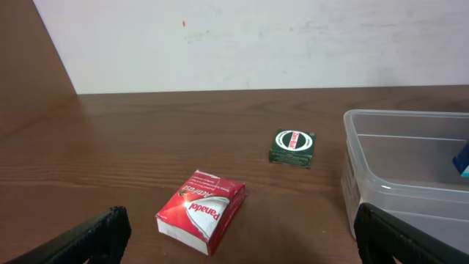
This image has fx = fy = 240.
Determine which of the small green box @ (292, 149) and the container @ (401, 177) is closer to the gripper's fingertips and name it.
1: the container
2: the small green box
2
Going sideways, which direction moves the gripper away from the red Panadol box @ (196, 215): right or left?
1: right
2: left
1
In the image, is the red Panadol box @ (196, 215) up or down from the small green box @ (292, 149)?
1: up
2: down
2
